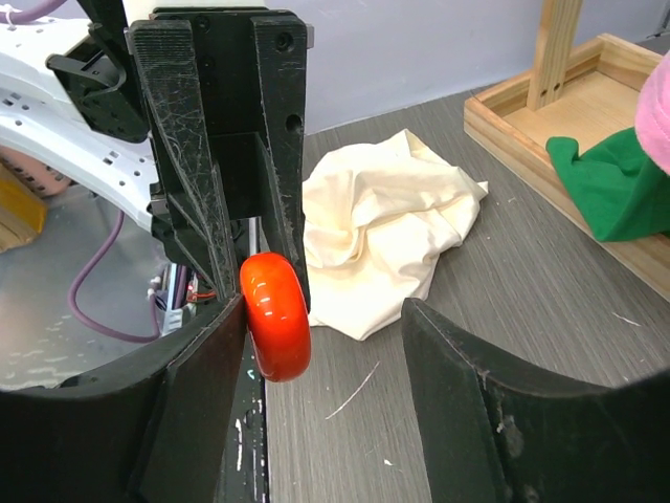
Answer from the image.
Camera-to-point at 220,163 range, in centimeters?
about 20.1cm

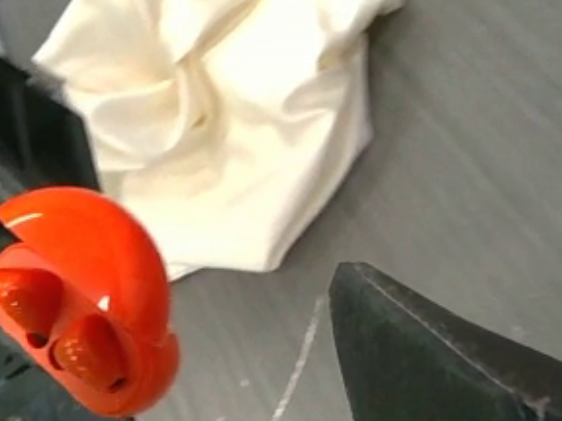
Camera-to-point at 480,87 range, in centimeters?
about 41.0cm

